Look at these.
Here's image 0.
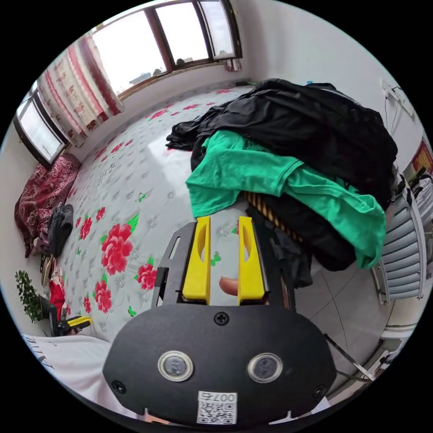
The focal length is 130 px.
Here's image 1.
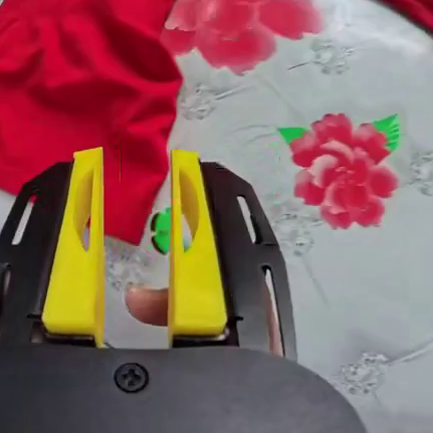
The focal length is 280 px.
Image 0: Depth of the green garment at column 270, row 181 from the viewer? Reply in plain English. Along the camera's viewing axis, the green garment at column 270, row 181 is 255 millimeters out.
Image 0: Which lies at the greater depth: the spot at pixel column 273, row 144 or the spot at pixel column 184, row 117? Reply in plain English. Of the spot at pixel column 273, row 144 and the spot at pixel column 184, row 117, the one with the larger depth is the spot at pixel column 184, row 117.
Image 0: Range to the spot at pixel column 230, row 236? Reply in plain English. The spot at pixel column 230, row 236 lies at roughly 316 millimeters from the camera.
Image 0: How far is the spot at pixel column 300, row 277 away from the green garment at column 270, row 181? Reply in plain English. The green garment at column 270, row 181 lies at a distance from the spot at pixel column 300, row 277 of about 231 millimeters.
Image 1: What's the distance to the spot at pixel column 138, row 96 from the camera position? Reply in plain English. The range from the camera to the spot at pixel column 138, row 96 is 194 millimeters.
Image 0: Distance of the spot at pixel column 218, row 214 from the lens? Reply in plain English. The camera sees the spot at pixel column 218, row 214 at a depth of 346 millimeters.
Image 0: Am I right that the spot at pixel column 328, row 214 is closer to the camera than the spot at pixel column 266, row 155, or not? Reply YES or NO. YES.
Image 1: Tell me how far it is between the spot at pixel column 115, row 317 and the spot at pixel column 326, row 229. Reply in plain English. The estimated distance from the spot at pixel column 326, row 229 to the spot at pixel column 115, row 317 is 153 millimeters.
